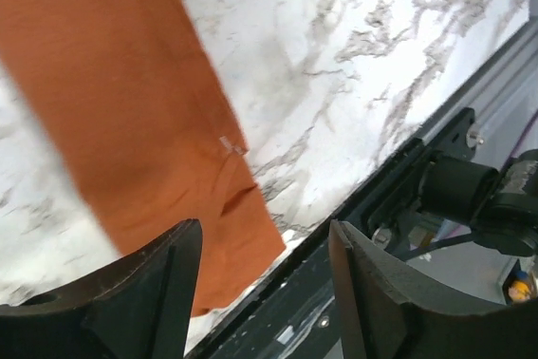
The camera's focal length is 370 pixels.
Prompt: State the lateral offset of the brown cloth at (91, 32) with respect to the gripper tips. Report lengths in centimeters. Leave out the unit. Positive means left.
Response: +7.7

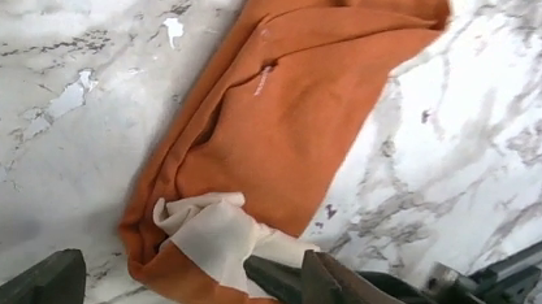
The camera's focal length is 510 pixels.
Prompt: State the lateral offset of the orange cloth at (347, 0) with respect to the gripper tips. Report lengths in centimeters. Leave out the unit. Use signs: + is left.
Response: -5.6

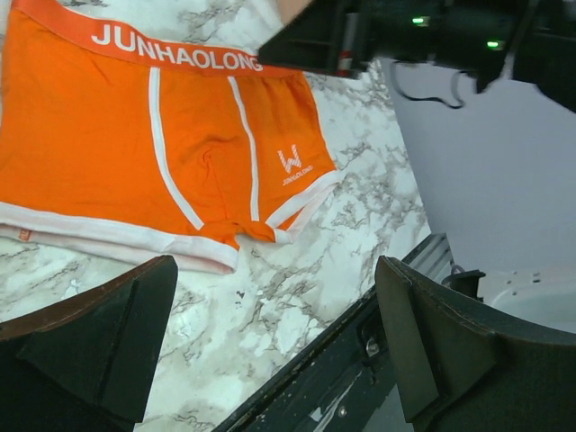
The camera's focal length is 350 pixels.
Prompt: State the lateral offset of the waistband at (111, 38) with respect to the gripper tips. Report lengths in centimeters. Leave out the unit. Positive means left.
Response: +14.1

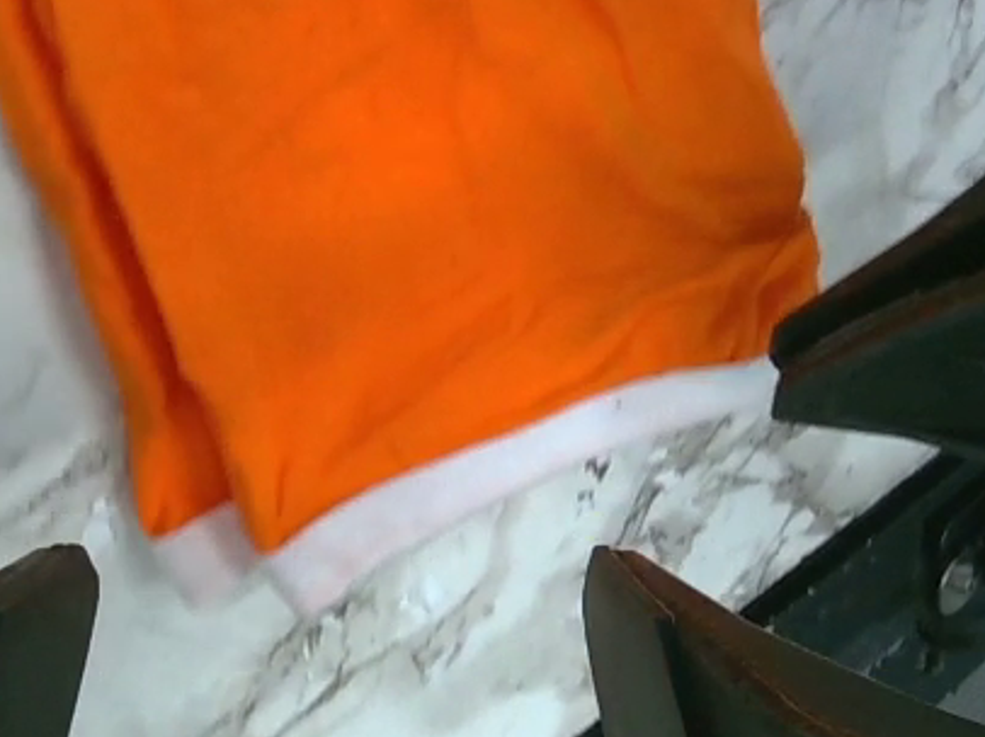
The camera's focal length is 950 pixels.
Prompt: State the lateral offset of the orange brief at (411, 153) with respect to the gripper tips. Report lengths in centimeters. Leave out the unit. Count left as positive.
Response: -1.4

